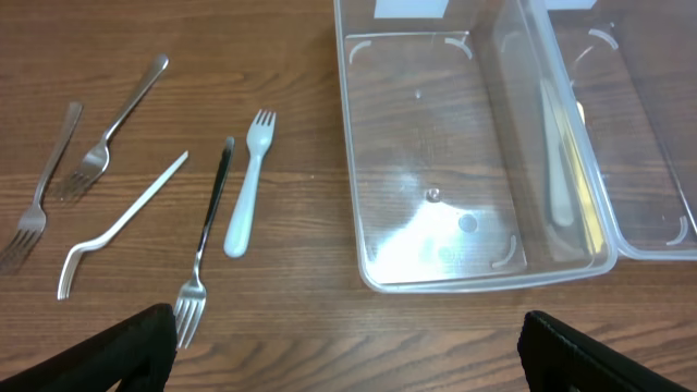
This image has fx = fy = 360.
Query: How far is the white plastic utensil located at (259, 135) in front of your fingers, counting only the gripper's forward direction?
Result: 282 mm
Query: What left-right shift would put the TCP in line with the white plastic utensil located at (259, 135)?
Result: 92 mm to the left
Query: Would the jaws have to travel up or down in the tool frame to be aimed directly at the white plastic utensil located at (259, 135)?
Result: down
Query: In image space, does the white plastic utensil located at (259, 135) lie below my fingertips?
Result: no
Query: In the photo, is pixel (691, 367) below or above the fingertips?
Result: below
